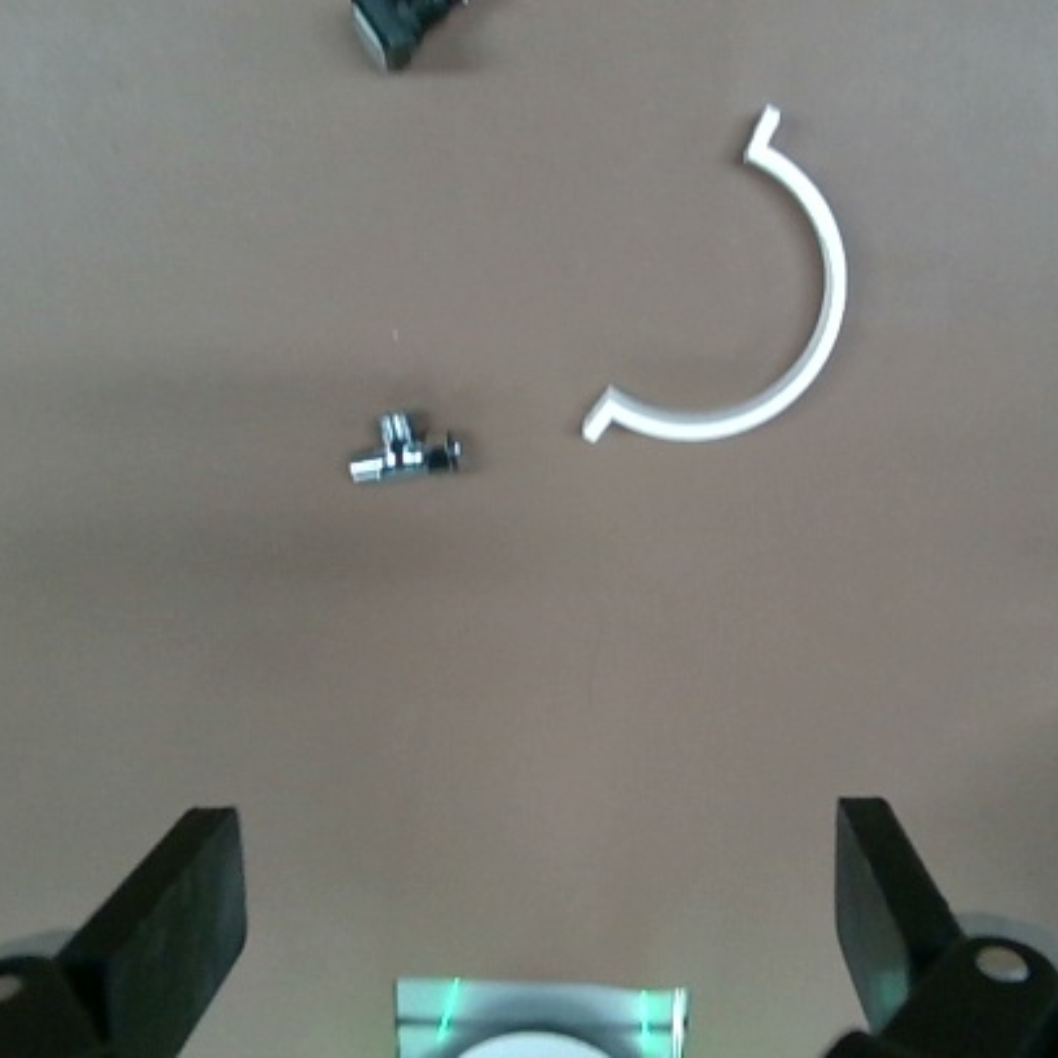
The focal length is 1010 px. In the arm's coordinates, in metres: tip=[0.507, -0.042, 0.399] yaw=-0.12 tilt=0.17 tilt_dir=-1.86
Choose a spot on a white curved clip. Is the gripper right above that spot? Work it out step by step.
White curved clip: pixel (614, 409)
Going straight down, the gripper lands at: (611, 368)
Offset right in the image: about 0.001 m
Offset up in the image: about -0.020 m
Image right, in the arm's axes = (cos(yaw), sin(yaw)) = (cos(-0.12), sin(-0.12)) = (0.993, -0.120)
Image up, in the arm's axes = (-sin(yaw), cos(yaw)) = (0.120, 0.993)
Move = offset right * image right + offset up * image up = 0.001 * (0.993, -0.120) + (-0.020) * (0.120, 0.993) = (-0.001, -0.020) m
Target = tip + move = (0.507, -0.042) + (-0.001, -0.020) = (0.506, -0.062) m
Length of the move = sqrt((-0.001)^2 + (-0.020)^2) = 0.02002 m
Lined up (within 0.02 m)? 0.02002 >= 0.02, so no
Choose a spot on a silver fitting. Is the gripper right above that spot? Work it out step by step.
Silver fitting: pixel (406, 453)
Going straight down, the gripper lands at: (611, 368)
Offset right in the image: about -0.114 m
Offset up in the image: about -0.044 m
Image right, in the arm's axes = (cos(yaw), sin(yaw)) = (cos(-0.12), sin(-0.12)) = (0.993, -0.120)
Image up, in the arm's axes = (-sin(yaw), cos(yaw)) = (0.120, 0.993)
Move = offset right * image right + offset up * image up = -0.114 * (0.993, -0.120) + (-0.044) * (0.120, 0.993) = (-0.118, -0.030) m
Target = tip + move = (0.507, -0.042) + (-0.118, -0.030) = (0.389, -0.072) m
Length of the move = sqrt((-0.118)^2 + (-0.030)^2) = 0.122 m
Lined up (within 0.02 m)? 0.122 >= 0.02, so no
